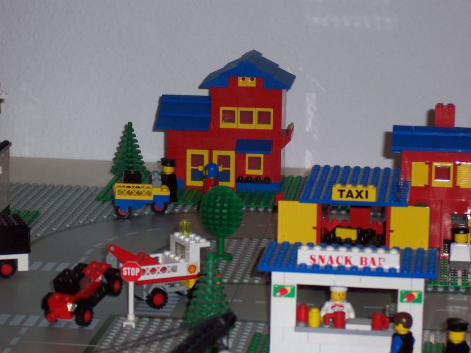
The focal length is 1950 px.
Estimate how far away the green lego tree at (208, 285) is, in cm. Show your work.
Edge pixels: (212, 253), (187, 325)
True size ≈ 5.0 cm
Size in the image = √((212 - 187)² + (325 - 253)²) = 76 px
Distance from the camera = focal length × true size / size in the image = 1950 × 5.0 / 76 = 128.3 cm
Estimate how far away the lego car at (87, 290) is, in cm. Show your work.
Edge pixels: (46, 294), (119, 294)
True size ≈ 5.0 cm
Size in the image = 119 - 46 = 73 px
Distance from the camera = focal length × true size / size in the image = 1950 × 5.0 / 73 = 133.6 cm
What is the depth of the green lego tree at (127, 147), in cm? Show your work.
Edge pixels: (124, 124), (144, 180)
True size ≈ 5.3 cm
Size in the image = √((144 - 124)² + (180 - 124)²) = 59 px
Distance from the camera = focal length × true size / size in the image = 1950 × 5.3 / 59 = 175.2 cm
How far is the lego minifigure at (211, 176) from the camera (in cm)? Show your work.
Edge pixels: (209, 162), (206, 192)
True size ≈ 2.6 cm
Size in the image = √((209 - 206)² + (192 - 162)²) = 30 px
Distance from the camera = focal length × true size / size in the image = 1950 × 2.6 / 30 = 169.0 cm
